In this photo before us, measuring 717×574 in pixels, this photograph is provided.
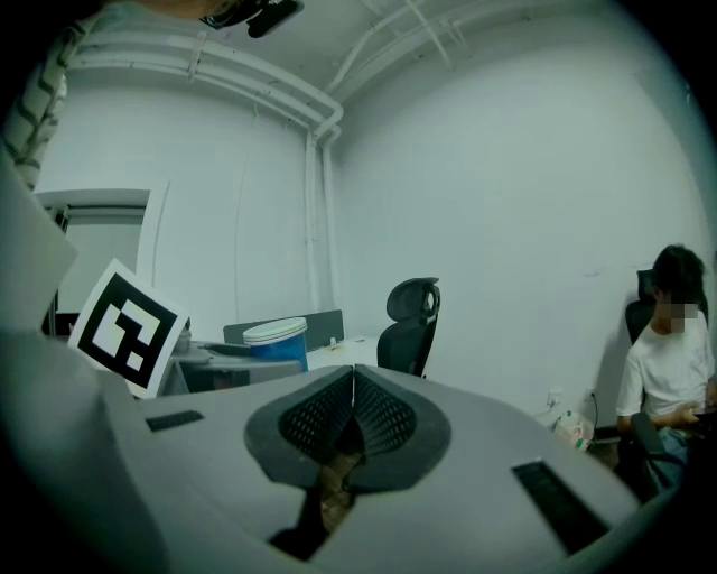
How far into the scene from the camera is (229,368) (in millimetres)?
109

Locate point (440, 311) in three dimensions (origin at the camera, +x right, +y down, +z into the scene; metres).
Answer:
(0.535, 0.169, 1.005)

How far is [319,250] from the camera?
4.456ft

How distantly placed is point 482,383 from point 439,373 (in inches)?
11.09

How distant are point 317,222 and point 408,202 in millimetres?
744

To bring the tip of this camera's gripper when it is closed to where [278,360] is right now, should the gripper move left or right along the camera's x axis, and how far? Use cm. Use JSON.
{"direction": "left", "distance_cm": 7.1}

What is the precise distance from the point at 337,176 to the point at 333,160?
0.684ft

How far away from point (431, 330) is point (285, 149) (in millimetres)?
1798

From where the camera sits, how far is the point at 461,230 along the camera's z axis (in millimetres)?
913

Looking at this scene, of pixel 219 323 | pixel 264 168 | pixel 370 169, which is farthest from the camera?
pixel 370 169

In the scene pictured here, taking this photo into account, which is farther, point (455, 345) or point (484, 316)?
point (455, 345)

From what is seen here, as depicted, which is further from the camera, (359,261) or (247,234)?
(359,261)

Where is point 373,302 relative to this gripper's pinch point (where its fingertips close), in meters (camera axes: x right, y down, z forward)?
(0.146, 0.087, 1.223)

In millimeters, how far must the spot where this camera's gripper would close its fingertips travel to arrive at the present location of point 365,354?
926

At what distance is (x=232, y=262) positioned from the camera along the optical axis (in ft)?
2.915

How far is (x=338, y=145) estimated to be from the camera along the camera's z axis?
1.565m

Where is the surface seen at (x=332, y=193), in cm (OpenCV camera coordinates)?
(-21.8, -83.3, 144.6)

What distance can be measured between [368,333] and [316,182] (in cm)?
142.6

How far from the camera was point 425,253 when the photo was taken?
1065 mm

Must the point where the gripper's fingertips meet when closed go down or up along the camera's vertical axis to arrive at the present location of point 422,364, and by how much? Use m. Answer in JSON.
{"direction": "down", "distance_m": 0.376}

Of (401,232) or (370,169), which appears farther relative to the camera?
(370,169)

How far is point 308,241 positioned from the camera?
125.3cm

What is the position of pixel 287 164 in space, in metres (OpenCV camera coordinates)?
(-0.586, -1.027, 1.224)

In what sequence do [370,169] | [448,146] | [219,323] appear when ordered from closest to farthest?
[219,323], [448,146], [370,169]

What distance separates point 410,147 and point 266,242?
128.4 cm

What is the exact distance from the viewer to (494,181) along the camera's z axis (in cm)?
74.6

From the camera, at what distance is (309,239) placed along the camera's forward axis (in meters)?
1.253
